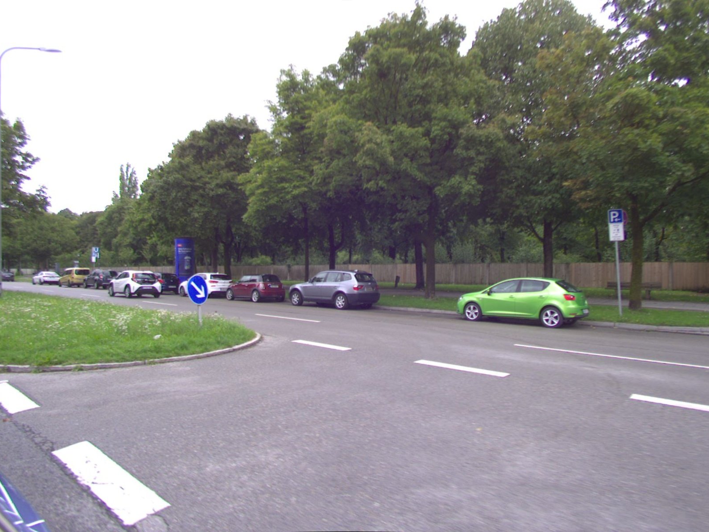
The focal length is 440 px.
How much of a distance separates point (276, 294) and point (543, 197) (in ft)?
43.2

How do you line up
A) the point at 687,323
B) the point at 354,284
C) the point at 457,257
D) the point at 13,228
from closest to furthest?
the point at 687,323 < the point at 354,284 < the point at 13,228 < the point at 457,257

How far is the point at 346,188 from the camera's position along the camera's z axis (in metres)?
24.1

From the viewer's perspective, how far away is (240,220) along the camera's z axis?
28955 mm

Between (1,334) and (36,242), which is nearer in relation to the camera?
(1,334)

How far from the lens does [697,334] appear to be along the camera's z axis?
11915 millimetres

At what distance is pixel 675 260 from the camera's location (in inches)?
1199

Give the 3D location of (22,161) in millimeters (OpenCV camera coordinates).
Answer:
(-16945, -5191, 22388)

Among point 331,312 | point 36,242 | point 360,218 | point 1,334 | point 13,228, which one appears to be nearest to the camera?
point 1,334

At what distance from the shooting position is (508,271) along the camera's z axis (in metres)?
35.5

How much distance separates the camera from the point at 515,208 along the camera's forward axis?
19729mm

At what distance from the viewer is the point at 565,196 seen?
1816cm

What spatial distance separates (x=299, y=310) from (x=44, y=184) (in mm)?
14660

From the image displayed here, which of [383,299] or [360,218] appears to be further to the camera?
[360,218]

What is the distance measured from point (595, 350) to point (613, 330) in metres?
4.57

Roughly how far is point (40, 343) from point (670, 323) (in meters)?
15.2

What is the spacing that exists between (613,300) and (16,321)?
21926 mm

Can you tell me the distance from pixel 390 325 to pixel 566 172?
11.5 meters

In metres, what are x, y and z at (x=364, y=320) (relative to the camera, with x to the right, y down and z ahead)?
(0.30, 1.69, 14.09)

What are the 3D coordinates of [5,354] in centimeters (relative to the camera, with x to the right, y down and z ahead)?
(-530, 131, 666)

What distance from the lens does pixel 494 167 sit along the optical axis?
1852 cm

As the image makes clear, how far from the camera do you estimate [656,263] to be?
95.8 ft

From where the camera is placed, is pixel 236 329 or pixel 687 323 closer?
pixel 236 329
